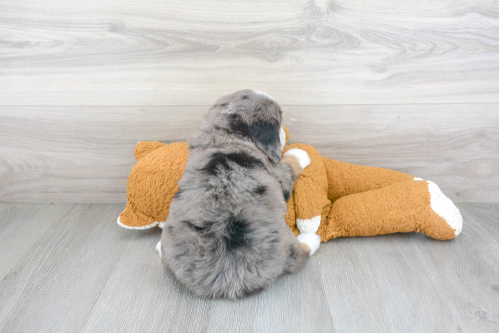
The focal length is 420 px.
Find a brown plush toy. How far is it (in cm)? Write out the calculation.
Position in the image: (308, 200)
Opposite edges: (128, 182), (459, 212)
Size in the image = sqrt((459 - 128)^2 + (212 - 182)^2) = 332 px
True size ≈ 48.1 cm
Depth = focal length * true size / size in the image = 420 * 48.1 / 332 = 60.8 cm
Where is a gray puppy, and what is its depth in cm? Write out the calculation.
Position in the image: (236, 202)
Opposite edges: (221, 297), (253, 91)
Size in the image = sqrt((253 - 221)^2 + (297 - 91)^2) = 208 px
True size ≈ 25.8 cm
Depth = focal length * true size / size in the image = 420 * 25.8 / 208 = 52.1 cm
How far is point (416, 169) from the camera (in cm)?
70.8
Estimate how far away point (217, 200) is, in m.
0.508
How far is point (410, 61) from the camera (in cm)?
64.6
